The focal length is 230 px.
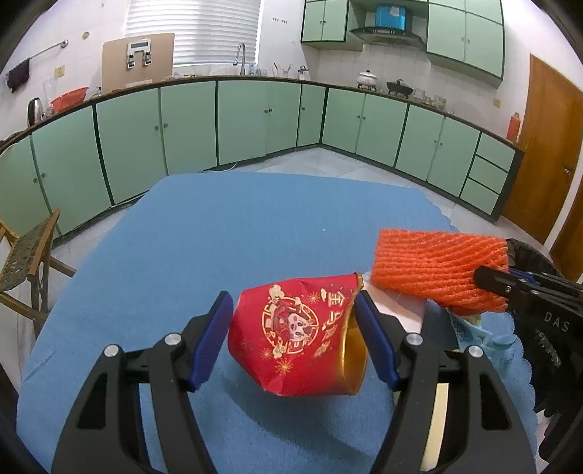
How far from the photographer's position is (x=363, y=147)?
7.239 ft

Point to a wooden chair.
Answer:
(27, 263)

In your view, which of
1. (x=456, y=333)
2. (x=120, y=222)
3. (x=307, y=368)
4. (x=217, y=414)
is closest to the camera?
(x=307, y=368)

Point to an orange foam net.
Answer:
(432,263)

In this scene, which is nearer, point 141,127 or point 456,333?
point 456,333

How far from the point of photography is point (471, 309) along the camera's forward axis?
0.455 feet

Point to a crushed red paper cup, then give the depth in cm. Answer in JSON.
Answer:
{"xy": [296, 330], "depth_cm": 10.8}

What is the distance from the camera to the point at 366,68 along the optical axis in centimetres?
214.0

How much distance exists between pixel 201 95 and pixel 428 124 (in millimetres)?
1909

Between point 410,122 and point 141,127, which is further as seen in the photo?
point 410,122

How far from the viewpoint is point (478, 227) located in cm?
141.2

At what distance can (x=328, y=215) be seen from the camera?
330 mm

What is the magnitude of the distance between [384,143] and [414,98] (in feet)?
1.983

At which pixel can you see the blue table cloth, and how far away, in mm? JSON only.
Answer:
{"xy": [219, 237], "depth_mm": 275}

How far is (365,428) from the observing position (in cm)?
11.2

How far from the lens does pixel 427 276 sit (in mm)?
155

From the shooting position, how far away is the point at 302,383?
0.094 meters

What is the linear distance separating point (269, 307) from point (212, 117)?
1.696 metres

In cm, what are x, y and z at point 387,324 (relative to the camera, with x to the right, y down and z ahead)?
(3.9, 3.6, 8.1)

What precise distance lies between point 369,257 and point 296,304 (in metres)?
0.169

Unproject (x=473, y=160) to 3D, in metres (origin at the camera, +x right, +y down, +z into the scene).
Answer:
(1.617, -0.683, 1.444)
